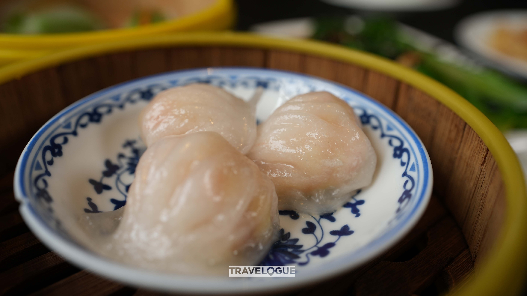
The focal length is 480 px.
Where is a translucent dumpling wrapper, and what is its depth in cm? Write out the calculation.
Location: (191, 210)
Edge pixels: (88, 231), (275, 193)
Size in pixels = sqrt((275 - 88)**2 + (231 - 193)**2) = 191 px
Physical size ~ 5.5 cm
Distance = focal length * physical size / size in pixels = 480 * 5.5 / 191 = 13.8 cm
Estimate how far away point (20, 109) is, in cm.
18.7
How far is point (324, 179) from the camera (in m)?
0.164
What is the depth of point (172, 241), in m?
0.133
